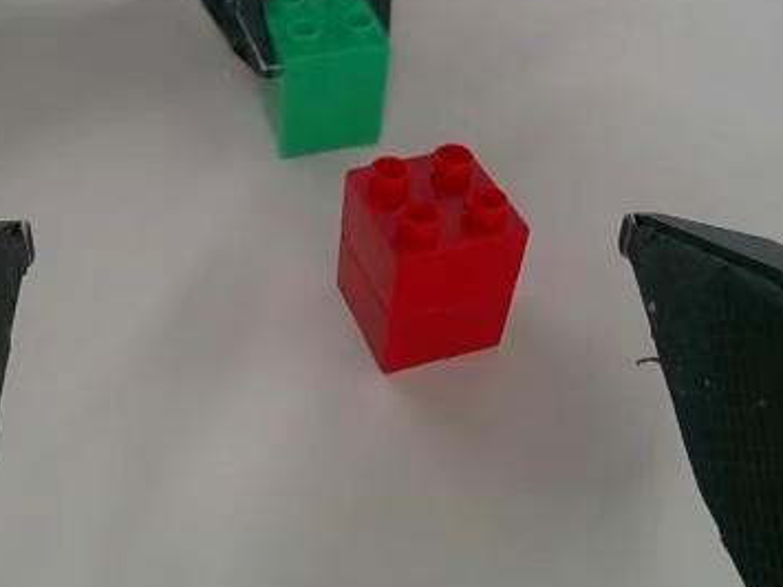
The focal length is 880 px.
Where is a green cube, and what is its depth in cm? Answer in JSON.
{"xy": [327, 95], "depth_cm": 25.6}
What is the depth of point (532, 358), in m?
0.21
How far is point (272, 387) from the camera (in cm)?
20.0
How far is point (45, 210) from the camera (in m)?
0.25
